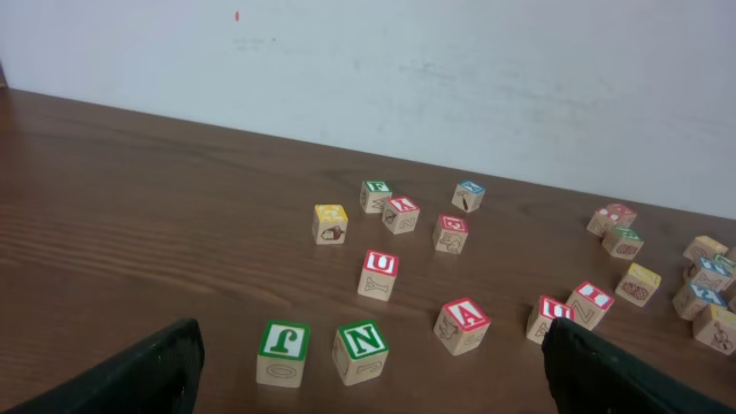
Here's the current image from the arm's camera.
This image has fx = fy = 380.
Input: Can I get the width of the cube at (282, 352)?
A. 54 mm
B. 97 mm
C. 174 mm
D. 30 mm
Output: D. 30 mm
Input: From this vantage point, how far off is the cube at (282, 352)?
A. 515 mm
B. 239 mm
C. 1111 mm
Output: B. 239 mm
